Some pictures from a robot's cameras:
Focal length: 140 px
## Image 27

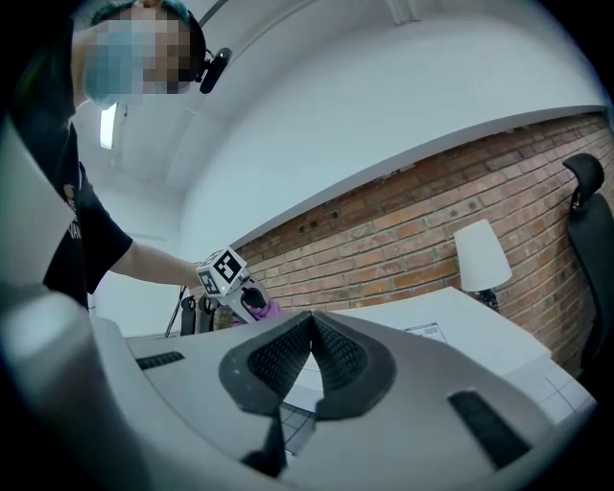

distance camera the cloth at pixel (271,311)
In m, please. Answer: 0.294 metres
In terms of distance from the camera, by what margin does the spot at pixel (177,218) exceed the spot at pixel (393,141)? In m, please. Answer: 1.596 metres
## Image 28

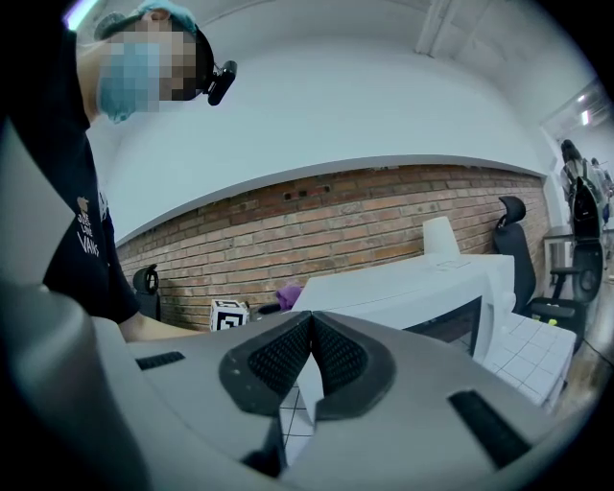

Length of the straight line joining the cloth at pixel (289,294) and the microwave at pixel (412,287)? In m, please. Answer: 0.263 metres
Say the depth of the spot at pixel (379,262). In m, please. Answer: 0.628 metres
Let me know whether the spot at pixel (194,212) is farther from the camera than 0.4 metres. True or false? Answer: true
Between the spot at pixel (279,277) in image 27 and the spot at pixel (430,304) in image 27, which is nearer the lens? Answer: the spot at pixel (430,304) in image 27
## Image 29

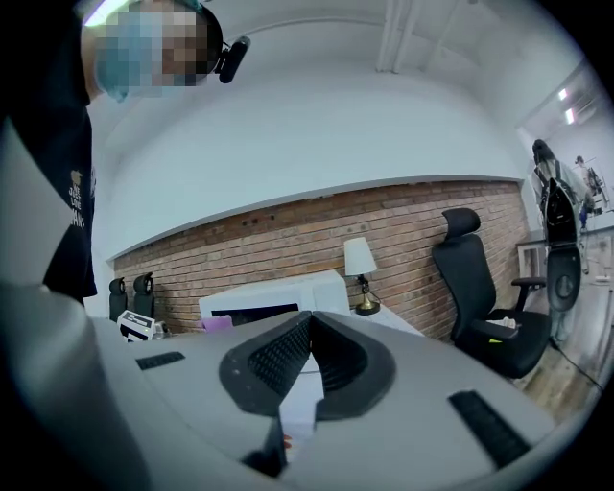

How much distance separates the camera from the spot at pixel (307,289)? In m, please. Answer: 0.343 metres
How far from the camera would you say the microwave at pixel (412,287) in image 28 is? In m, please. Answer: 0.199 metres
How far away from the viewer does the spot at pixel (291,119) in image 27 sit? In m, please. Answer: 0.721 metres
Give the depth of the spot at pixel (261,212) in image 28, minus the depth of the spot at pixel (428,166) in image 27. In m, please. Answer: 0.247 metres
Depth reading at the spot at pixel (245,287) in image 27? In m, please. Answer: 0.315 metres
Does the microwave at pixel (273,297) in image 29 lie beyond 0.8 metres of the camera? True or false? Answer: false
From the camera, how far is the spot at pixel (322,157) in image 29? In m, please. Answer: 0.770 metres
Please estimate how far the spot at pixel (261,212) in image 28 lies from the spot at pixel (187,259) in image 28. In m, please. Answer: 0.568 metres
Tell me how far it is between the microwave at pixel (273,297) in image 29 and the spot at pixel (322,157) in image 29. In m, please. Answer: 0.773 metres
